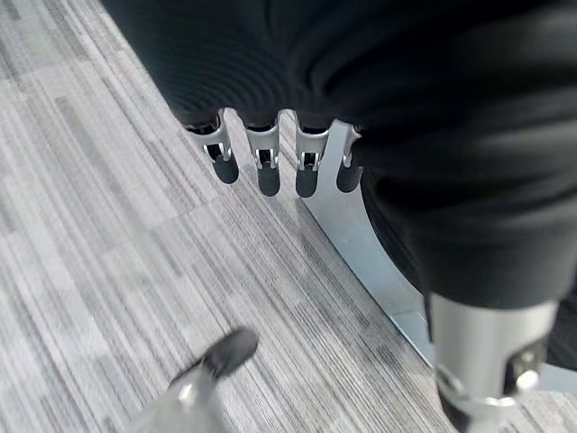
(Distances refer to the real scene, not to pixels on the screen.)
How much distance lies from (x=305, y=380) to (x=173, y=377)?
24.9cm

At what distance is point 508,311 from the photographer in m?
0.061

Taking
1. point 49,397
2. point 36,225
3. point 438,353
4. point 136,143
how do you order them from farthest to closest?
point 136,143 → point 36,225 → point 49,397 → point 438,353

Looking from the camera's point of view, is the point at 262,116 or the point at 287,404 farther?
the point at 287,404

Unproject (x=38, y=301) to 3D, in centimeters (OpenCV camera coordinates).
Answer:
(-46.4, 12.2, 51.2)

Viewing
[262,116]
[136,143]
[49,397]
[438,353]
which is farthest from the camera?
[136,143]

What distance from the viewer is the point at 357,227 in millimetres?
535

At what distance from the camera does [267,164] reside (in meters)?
0.164

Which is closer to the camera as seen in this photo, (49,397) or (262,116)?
(262,116)

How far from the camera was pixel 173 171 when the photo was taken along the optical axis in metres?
0.663

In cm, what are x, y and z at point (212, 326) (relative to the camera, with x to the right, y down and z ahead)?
(-16.2, 18.4, 56.3)

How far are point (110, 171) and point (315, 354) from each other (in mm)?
599

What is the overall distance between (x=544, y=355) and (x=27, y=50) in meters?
1.192

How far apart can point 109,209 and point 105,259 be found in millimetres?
109

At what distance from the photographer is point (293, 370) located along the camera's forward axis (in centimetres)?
56.7

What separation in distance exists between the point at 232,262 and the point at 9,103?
0.625 m

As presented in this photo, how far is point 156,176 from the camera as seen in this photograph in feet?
2.130

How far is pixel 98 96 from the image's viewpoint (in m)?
0.688

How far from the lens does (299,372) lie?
1.863ft

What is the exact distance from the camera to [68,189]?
23.42 inches

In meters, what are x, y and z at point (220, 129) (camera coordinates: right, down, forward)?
(-0.032, -0.046, 0.125)

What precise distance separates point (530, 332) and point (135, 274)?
62.7cm

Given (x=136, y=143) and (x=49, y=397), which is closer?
(x=49, y=397)
